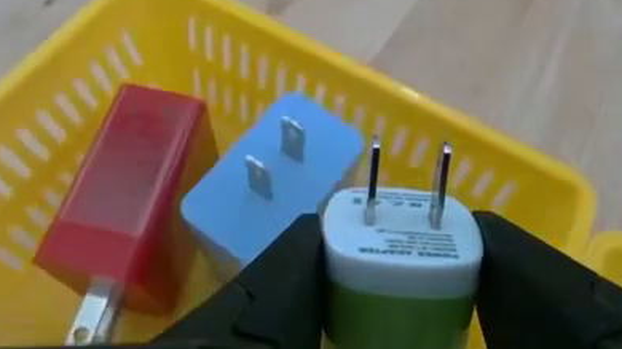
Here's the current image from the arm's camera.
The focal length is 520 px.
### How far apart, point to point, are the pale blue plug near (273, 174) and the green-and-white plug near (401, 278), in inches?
~2.0 in

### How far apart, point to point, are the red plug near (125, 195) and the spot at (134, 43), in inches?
~2.3 in

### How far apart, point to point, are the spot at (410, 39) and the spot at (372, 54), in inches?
~0.8 in

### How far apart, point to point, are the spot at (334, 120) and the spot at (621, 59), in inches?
~6.5 in

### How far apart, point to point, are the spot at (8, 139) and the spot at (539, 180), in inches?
~5.7 in

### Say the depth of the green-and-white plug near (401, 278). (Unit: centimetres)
Around 8.8 cm.

